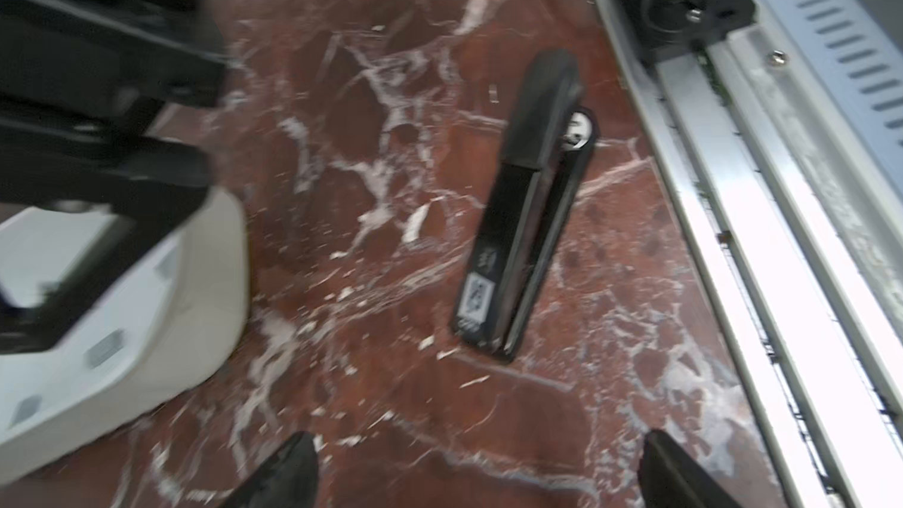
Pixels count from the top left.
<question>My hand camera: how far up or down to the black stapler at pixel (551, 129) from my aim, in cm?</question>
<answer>up by 3.8</answer>
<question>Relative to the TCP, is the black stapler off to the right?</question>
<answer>Yes.</answer>
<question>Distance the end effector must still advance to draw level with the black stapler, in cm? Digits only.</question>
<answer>13.2</answer>
